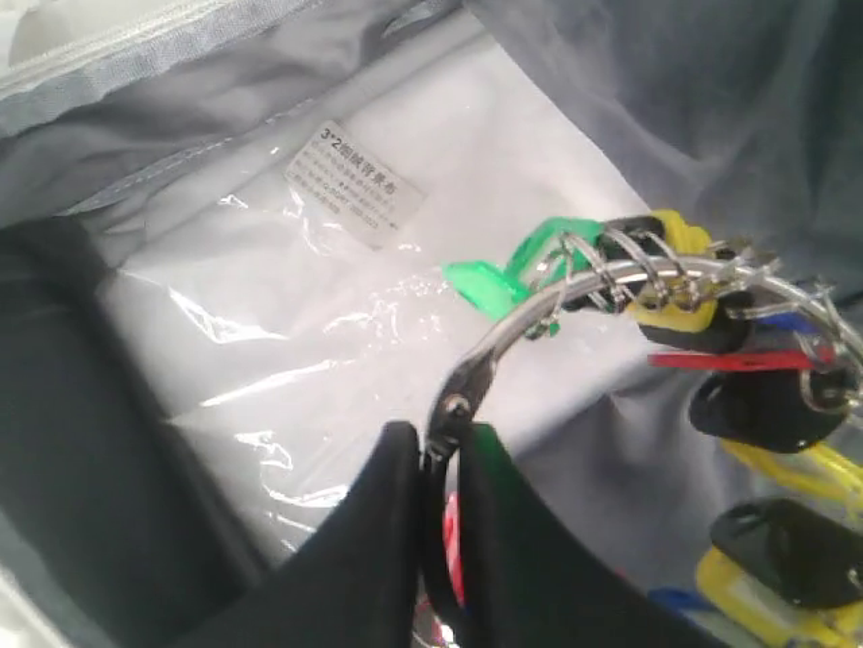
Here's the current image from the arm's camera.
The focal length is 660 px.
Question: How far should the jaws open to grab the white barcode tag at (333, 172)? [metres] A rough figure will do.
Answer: 0.03

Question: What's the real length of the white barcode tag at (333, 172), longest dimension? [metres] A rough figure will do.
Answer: 0.05

